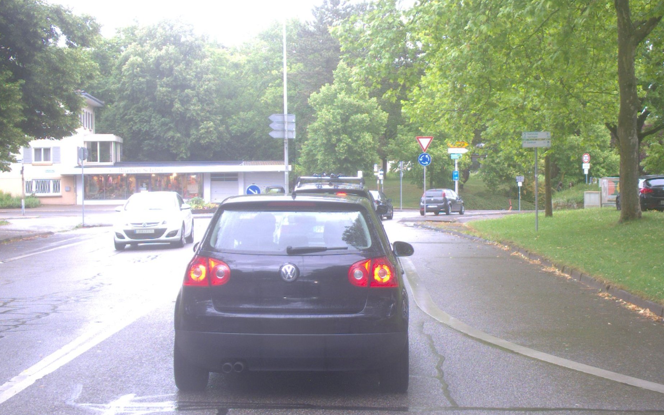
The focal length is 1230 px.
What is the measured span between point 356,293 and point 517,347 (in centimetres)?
406

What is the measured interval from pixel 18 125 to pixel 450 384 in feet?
111

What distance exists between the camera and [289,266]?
27.7 feet

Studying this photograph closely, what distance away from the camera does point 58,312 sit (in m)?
15.1

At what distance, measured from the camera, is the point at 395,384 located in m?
8.70

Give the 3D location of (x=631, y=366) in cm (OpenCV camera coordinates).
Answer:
(267, 140, 1094)

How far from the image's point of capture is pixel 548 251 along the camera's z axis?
2781 cm

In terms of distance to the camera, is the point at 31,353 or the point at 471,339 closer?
the point at 31,353

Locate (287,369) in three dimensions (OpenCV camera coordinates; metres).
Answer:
(-0.30, 1.09, 8.34)

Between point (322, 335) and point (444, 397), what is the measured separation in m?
1.27

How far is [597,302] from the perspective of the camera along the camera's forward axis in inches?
690

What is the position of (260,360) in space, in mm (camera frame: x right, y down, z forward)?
(-485, 1035, 8360)

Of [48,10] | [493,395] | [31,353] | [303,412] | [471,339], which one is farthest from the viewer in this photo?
[48,10]

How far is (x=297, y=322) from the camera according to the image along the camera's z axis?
8345mm

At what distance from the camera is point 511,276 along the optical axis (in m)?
21.8

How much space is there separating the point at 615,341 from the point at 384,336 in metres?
5.01

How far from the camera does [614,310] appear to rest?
53.1 feet

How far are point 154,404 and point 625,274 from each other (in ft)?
40.1

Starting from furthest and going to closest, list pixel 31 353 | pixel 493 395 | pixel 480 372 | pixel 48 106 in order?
pixel 48 106, pixel 31 353, pixel 480 372, pixel 493 395

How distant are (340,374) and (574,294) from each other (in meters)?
10.9

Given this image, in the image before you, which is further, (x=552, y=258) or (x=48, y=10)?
(x=48, y=10)

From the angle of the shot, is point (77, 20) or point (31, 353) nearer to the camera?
point (31, 353)

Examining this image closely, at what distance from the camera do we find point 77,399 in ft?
29.4
